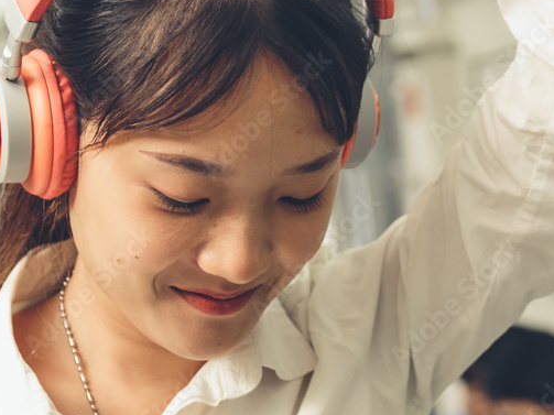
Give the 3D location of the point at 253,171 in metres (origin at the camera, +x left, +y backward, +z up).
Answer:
(0.02, -0.75, 0.03)

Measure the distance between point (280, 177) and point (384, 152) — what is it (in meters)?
2.10

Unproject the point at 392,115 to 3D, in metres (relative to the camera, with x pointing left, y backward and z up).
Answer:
(-0.40, -2.86, 0.32)

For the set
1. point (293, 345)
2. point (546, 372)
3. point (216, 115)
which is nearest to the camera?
point (216, 115)

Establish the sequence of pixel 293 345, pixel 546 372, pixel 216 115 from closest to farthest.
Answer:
pixel 216 115 → pixel 293 345 → pixel 546 372

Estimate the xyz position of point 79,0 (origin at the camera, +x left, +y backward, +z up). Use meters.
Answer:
(0.20, -0.82, 0.22)

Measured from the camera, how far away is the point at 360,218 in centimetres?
274

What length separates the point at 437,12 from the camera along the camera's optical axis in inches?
109

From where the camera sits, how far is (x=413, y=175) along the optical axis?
284cm

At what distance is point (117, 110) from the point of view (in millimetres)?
777

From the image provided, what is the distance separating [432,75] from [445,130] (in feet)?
0.63

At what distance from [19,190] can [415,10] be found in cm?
205

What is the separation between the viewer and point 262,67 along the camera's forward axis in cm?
76

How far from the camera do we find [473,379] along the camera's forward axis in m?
2.53

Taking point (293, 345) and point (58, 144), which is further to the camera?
point (293, 345)

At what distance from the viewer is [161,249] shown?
30.0 inches

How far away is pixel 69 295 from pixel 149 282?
255 mm

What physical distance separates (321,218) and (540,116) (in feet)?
0.76

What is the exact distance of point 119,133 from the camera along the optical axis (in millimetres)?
779

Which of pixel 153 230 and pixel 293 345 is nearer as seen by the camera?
pixel 153 230

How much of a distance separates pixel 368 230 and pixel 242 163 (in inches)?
80.5

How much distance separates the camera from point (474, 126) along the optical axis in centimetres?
88
